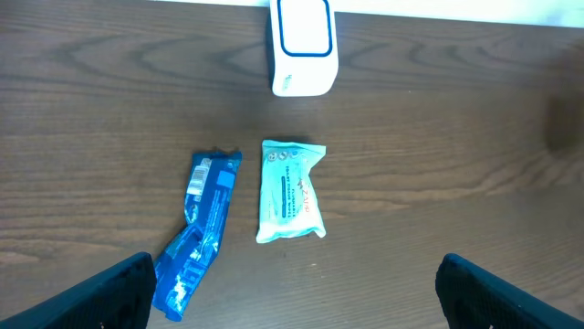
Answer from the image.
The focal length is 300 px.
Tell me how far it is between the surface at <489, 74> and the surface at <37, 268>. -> Around 74.0cm.
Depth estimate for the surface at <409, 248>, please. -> It's 40.6cm away.
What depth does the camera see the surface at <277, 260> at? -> That's 36.0cm.
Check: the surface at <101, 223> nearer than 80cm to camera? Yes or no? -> Yes.
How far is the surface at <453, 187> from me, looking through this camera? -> Maybe 45.5cm.
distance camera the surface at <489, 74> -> The surface at <489, 74> sits about 55.9cm away.
